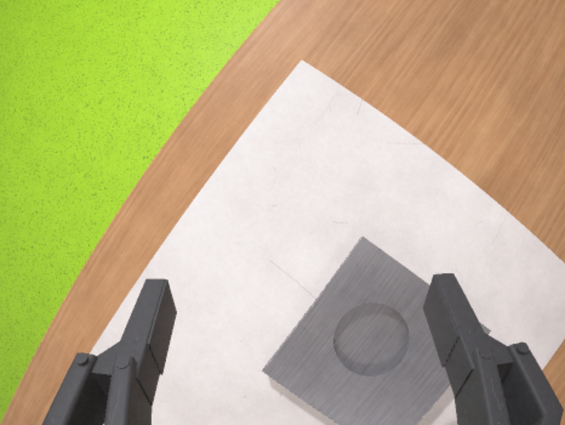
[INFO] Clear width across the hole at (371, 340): 4 cm
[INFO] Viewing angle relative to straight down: 9 degrees
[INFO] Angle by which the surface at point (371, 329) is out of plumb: 90 degrees
